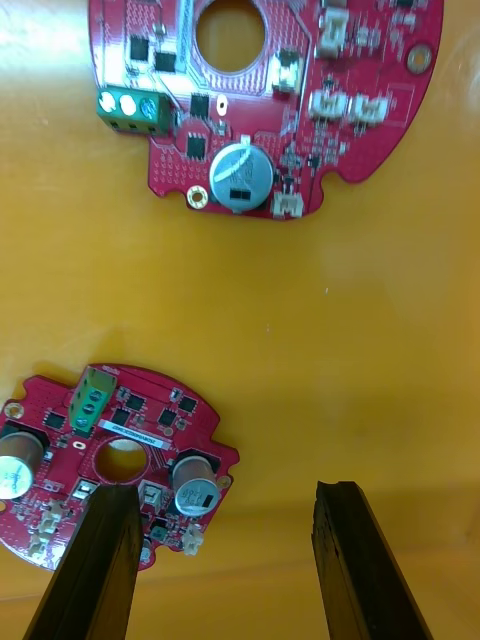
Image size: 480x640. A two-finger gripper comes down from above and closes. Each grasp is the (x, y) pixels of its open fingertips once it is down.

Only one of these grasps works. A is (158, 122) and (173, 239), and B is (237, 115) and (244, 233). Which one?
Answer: B

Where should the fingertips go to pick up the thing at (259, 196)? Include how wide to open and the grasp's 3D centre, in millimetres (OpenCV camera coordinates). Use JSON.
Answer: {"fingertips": [[175, 168], [309, 185]], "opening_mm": 38, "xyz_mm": [3, -37, 110]}

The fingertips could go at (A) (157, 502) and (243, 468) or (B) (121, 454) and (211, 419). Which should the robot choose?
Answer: A

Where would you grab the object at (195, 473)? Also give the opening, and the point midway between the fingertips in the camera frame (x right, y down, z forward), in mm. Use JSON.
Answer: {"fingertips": [[148, 473], [244, 498]], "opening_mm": 38, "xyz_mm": [-13, 67, 150]}

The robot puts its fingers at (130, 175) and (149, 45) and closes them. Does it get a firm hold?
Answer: Yes

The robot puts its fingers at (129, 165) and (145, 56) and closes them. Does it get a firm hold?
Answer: Yes

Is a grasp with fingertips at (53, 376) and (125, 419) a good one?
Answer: Yes

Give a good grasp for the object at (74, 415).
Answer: [[48, 369], [138, 414]]

